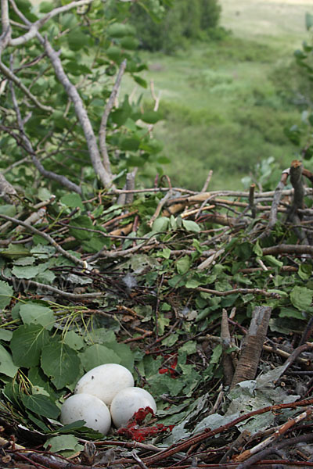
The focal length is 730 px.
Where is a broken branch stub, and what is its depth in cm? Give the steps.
Position in the image: (253, 345)
Opposite edges: (231, 388), (265, 306)
Apparent size = √((265 − 231)² + (388 − 306)²) = 89 px
True size ≈ 9.9 cm
Distance = focal length × true size / apparent size = 730 × 9.9 / 89 = 81.2 cm
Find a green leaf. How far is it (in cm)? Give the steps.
Position in the image: (60, 363)
Opposite edges: (51, 343), (70, 384)
Apparent size = √((70 − 51)² + (384 − 343)²) = 45 px
True size ≈ 5.2 cm
Distance = focal length × true size / apparent size = 730 × 5.2 / 45 = 84.4 cm
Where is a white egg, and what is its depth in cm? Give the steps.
Position in the image: (105, 381)
Opposite edges: (75, 388), (131, 375)
Apparent size = √((131 − 75)² + (388 − 375)²) = 57 px
True size ≈ 6.8 cm
Distance = focal length × true size / apparent size = 730 × 6.8 / 57 = 87.1 cm
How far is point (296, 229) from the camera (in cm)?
104.8
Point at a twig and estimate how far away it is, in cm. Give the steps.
Position in the image: (79, 112)
Opposite edges: (38, 33), (109, 187)
Apparent size = √((109 − 38)² + (187 − 33)²) = 170 px
True size ≈ 30.6 cm
Distance = focal length × true size / apparent size = 730 × 30.6 / 170 = 131.4 cm
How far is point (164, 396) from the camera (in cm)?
85.9
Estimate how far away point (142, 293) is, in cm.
95.7
